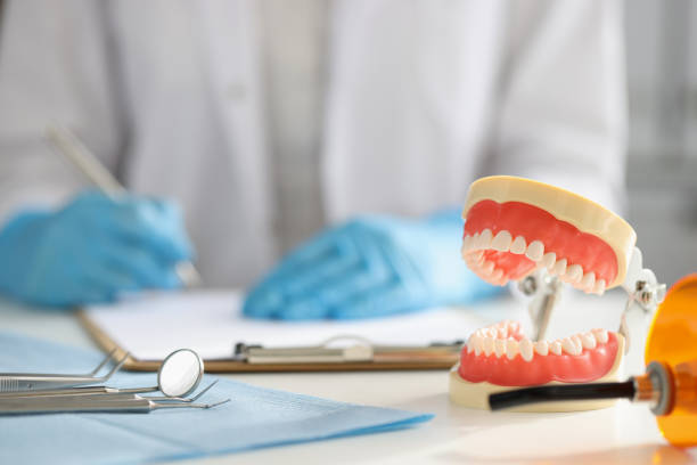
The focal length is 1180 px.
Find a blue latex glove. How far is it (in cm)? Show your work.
Position in the image: (371, 272)
Opposite edges: (248, 295), (458, 257)
Span in pixels = sqrt((458 - 248)^2 + (295 - 257)^2) = 213 px
Physical span: about 14.1 cm
Depth = focal length * physical span / span in pixels = 1180 * 14.1 / 213 = 78.1 cm
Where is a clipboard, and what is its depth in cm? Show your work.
Position in the image: (276, 337)
Opposite edges: (84, 327), (494, 317)
Span in pixels = sqrt((494 - 84)^2 + (327 - 317)^2) = 410 px
Physical span: about 23.1 cm
Depth = focal length * physical span / span in pixels = 1180 * 23.1 / 410 = 66.5 cm
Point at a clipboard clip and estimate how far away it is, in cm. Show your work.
Position in the image: (341, 353)
Opposite edges: (234, 353), (459, 349)
Span in pixels = sqrt((459 - 234)^2 + (353 - 349)^2) = 225 px
Physical span: about 10.9 cm
Depth = focal length * physical span / span in pixels = 1180 * 10.9 / 225 = 57.2 cm
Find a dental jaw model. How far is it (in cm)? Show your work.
Position in the image: (539, 268)
Opposite edges: (536, 409), (552, 186)
Span in pixels = sqrt((552 - 536)^2 + (409 - 186)^2) = 224 px
Physical span: about 9.3 cm
Depth = focal length * physical span / span in pixels = 1180 * 9.3 / 224 = 49.0 cm
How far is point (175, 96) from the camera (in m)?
1.117
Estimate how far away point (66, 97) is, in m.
1.126
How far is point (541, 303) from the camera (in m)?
0.544
